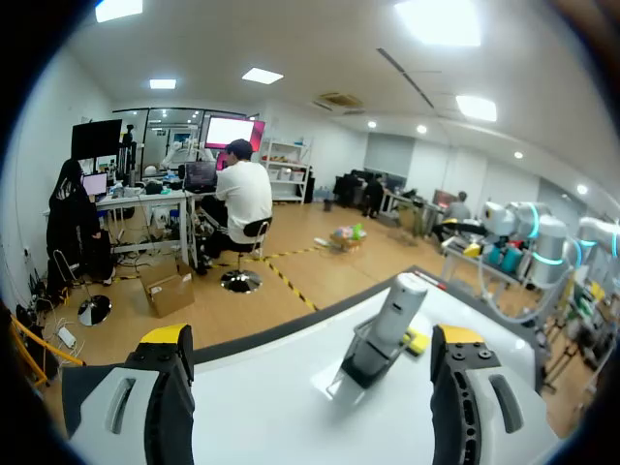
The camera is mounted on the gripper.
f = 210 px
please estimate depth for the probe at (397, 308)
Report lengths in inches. The probe at (397, 308) sits about 9.1 inches away.
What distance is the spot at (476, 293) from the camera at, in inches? I'd estimate 80.0 inches.
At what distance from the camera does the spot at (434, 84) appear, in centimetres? I'd estimate 182.3 centimetres.
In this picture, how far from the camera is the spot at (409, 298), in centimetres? I'd estimate 22.2 centimetres.
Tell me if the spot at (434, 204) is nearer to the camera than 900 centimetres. yes
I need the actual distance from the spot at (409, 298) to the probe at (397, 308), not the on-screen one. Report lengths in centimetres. Best guess: 2.0 centimetres.
